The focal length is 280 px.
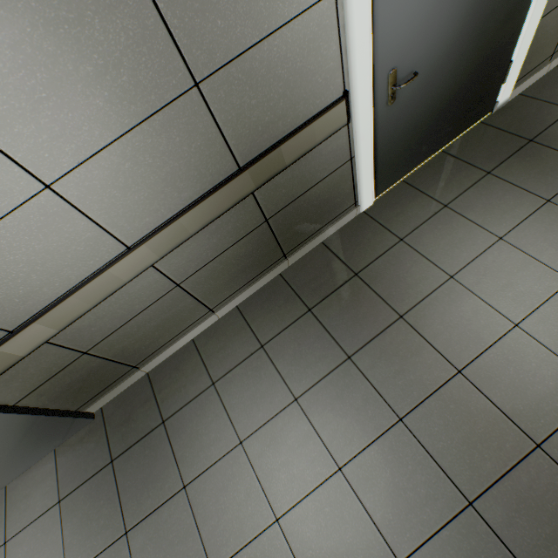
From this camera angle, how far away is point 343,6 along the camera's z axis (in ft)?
4.62

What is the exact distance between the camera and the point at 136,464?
2172 mm

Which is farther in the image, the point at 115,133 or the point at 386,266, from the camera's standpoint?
the point at 386,266

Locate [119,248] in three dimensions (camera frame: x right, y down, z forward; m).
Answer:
(-0.93, -0.18, 1.62)

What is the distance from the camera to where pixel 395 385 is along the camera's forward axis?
191cm

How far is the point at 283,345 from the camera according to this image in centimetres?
228

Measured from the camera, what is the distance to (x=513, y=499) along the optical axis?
4.91 feet

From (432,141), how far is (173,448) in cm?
340

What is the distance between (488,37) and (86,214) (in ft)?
9.82

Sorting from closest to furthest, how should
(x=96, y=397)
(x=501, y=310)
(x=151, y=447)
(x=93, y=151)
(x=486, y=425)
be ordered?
1. (x=93, y=151)
2. (x=486, y=425)
3. (x=501, y=310)
4. (x=151, y=447)
5. (x=96, y=397)

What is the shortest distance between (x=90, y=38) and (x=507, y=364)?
2688mm

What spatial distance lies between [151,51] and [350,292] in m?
1.93

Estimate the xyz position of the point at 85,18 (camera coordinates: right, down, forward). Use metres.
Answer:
(-0.68, -0.92, 0.98)

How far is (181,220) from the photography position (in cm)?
166

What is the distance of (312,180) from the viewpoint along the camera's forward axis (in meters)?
2.09

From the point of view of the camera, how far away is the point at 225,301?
8.18 ft

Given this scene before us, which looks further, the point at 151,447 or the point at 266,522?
the point at 151,447

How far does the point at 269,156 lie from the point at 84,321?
1594 mm

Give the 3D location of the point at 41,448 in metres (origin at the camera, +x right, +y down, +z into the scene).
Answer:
(-1.98, 1.42, 2.33)

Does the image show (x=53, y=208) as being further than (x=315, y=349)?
No

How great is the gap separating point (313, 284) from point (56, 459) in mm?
2674

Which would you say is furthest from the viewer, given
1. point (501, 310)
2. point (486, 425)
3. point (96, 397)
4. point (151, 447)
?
point (96, 397)

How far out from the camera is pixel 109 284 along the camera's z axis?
5.52ft
